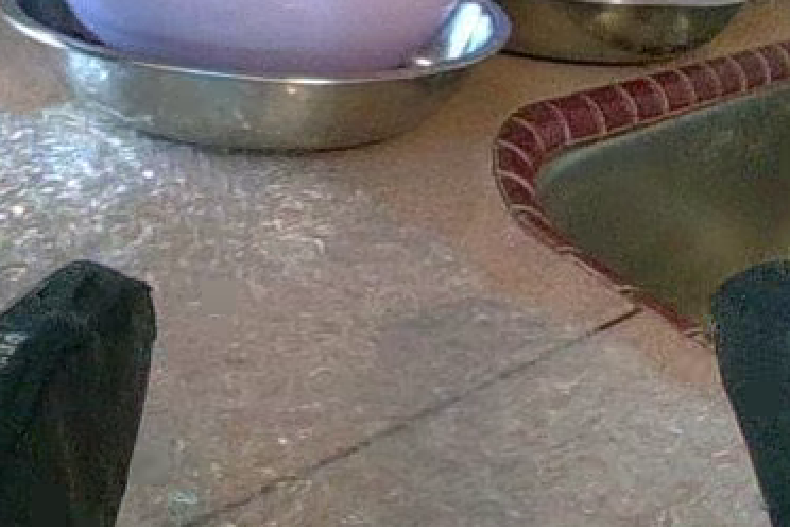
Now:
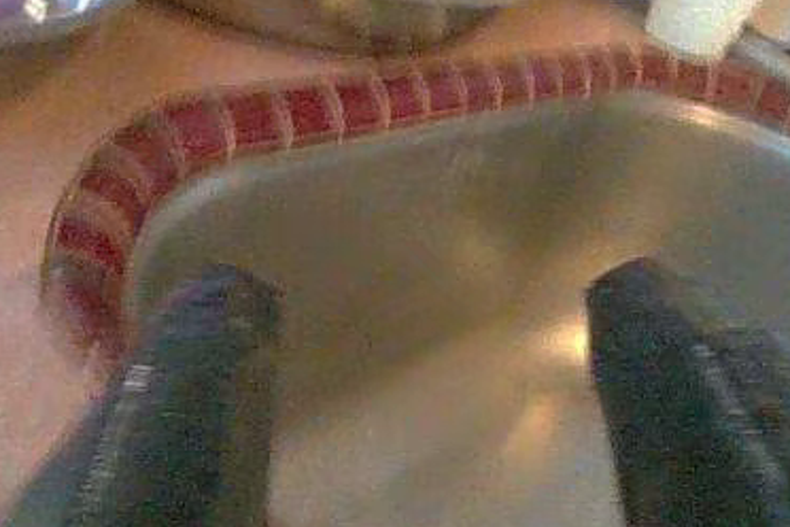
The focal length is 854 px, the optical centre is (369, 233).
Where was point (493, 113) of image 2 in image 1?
[741, 97]
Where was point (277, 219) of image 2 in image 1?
[598, 190]
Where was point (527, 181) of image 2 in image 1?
[768, 153]
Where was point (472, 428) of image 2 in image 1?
hidden
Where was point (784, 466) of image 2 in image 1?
on the gripper
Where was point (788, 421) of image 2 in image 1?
on the gripper
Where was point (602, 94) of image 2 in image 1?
out of view
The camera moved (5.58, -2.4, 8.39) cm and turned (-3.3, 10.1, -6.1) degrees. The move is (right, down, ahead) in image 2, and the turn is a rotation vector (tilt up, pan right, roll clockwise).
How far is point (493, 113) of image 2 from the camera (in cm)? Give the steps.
In image 1: (741, 97)
Lens distortion: small
With the camera's turn undone = (741, 97) rotated by (3.3, -10.1, 6.1) degrees = (590, 86)
Shift in x = 590 - 493 = 97 px
Pixels from centre = 590 - 369 = 221 px
Depth = (focal length · move right - pixels from centre · move ahead) / shift = (854 · 5.58 - 221 · 8.39) / 97 = (4765.32 - 1854.19) / 97 = 2911.13 / 97 = 30.0 cm
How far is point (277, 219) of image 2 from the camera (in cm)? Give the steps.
In image 1: (598, 190)
Lens distortion: small
With the camera's turn undone = (598, 190) rotated by (3.3, -10.1, 6.1) degrees = (449, 159)
Shift in x = 449 - 277 = 172 px
Pixels from centre = 449 - 369 = 80 px
Depth = (focal length · move right - pixels from centre · move ahead) / shift = (854 · 5.58 - 80 · 8.39) / 172 = (4765.32 - 671.2) / 172 = 4094.12 / 172 = 23.8 cm
